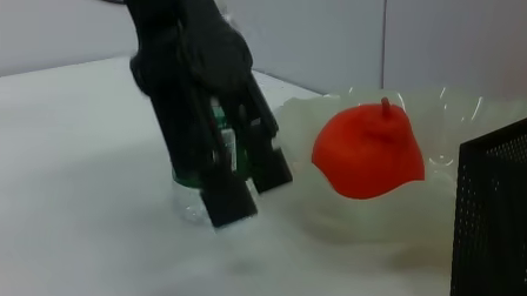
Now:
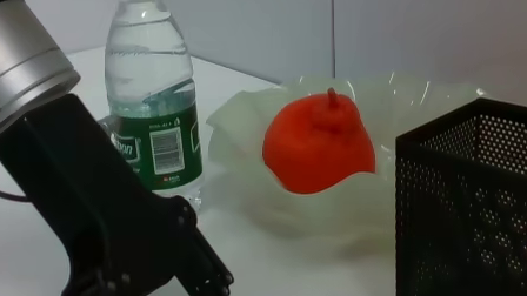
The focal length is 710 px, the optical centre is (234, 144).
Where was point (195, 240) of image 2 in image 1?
moved
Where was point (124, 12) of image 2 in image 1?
hidden
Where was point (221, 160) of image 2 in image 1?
hidden
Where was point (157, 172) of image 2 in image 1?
hidden
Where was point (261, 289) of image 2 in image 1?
[310, 291]
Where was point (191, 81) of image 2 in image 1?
hidden
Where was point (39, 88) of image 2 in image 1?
moved
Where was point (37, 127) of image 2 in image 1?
moved
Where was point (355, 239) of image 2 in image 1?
[405, 248]
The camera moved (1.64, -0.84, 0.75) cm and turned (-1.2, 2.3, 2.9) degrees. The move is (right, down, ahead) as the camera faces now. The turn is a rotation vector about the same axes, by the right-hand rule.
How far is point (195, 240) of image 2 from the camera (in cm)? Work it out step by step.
In image 1: it moved, so can't triangulate
Estimated depth ≈ 35.1 cm
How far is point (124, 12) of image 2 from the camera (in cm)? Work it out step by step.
In image 1: hidden, so can't triangulate
Estimated depth ≈ 46.2 cm
